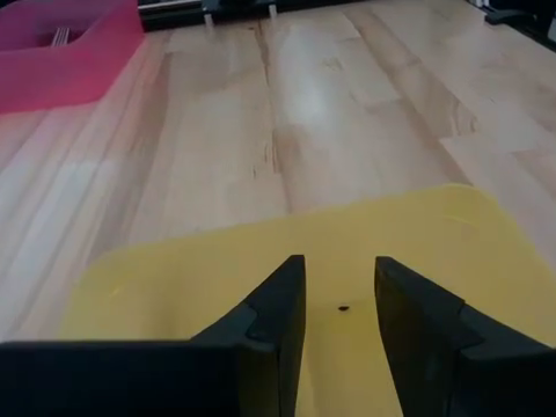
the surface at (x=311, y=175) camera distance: 30 centimetres
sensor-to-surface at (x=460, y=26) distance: 49 centimetres
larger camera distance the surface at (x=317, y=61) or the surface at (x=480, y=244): the surface at (x=317, y=61)
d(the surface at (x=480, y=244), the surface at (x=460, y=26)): 44 centimetres
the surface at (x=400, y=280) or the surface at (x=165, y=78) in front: the surface at (x=400, y=280)
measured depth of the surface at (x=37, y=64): 43 centimetres
